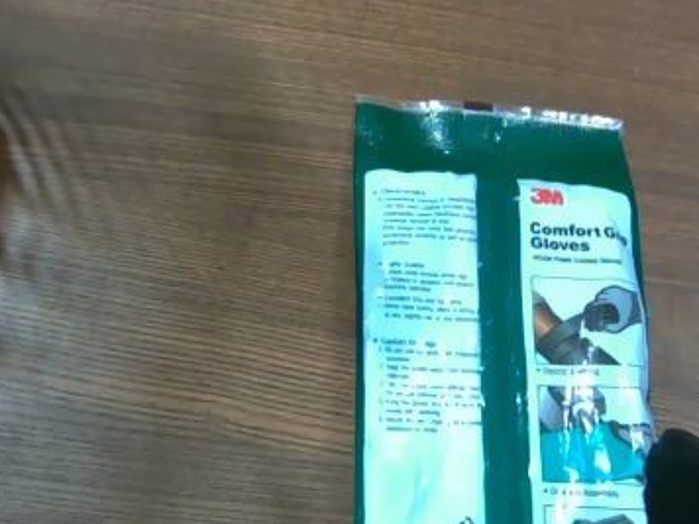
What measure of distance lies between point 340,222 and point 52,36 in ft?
0.556

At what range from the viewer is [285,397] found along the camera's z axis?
0.268 meters

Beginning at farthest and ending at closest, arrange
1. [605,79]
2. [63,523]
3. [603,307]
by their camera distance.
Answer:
1. [605,79]
2. [603,307]
3. [63,523]

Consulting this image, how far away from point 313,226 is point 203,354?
75 mm

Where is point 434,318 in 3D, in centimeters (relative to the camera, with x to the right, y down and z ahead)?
(3.6, 2.4, 27.4)

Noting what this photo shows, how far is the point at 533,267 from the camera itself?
28.4 centimetres

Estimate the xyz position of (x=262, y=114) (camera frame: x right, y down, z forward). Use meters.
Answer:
(-0.043, -0.072, 0.307)

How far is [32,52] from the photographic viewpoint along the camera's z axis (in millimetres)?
298

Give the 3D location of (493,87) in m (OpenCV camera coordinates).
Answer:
(0.074, -0.091, 0.331)

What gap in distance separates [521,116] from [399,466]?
0.597 feet

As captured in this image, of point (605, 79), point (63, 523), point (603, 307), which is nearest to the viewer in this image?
point (63, 523)

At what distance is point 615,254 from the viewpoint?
0.291m

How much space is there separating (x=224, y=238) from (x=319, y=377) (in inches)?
2.94

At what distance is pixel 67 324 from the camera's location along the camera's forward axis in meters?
0.264

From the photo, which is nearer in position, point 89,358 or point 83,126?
point 89,358

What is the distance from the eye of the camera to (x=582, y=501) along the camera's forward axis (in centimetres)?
25.7

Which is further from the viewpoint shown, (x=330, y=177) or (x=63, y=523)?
(x=330, y=177)

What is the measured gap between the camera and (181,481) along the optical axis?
25.3 cm

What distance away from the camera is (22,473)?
24.5 centimetres

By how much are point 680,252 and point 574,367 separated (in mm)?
95

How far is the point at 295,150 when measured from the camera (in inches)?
11.96

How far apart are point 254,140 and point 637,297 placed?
188 mm

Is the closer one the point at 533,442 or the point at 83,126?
the point at 533,442
